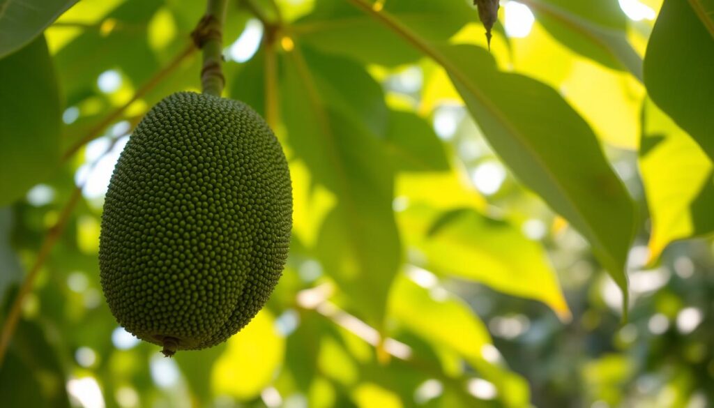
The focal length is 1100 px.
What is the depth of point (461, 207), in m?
1.779
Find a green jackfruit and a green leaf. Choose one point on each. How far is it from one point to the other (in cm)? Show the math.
Green jackfruit: pixel (196, 223), depth ≈ 104.5 cm
Green leaf: pixel (351, 184), depth ≈ 153.7 cm
Gap across the image ≈ 15.2 cm
Depth gap = 153.7 - 104.5 = 49.2 cm
Distance = √(gap across the image² + depth gap²) = √(15.2² + 49.2²) = 51.5 cm
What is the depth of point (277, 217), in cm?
109.8
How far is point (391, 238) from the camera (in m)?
1.513
